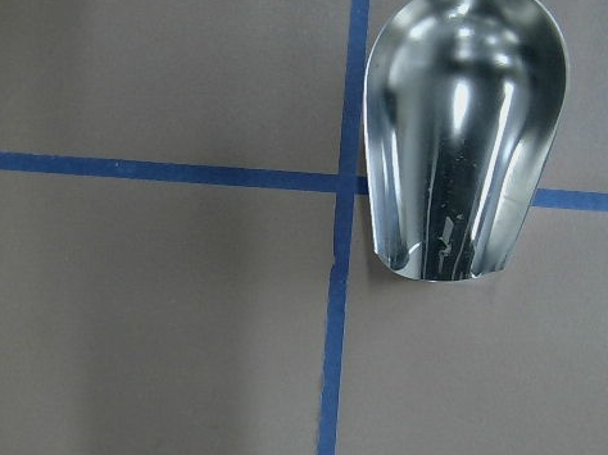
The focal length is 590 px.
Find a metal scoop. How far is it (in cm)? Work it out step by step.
Pixel: (464, 132)
Opposite edges: (363, 117), (558, 117)
Span in pixels = 558 - 363 = 195 px
True span ≈ 9.4 cm
Distance = focal length · true span / span in pixels = 590 · 9.4 / 195 = 28.4 cm
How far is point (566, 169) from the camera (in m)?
0.323
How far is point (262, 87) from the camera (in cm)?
32.3
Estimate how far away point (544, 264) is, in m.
0.324
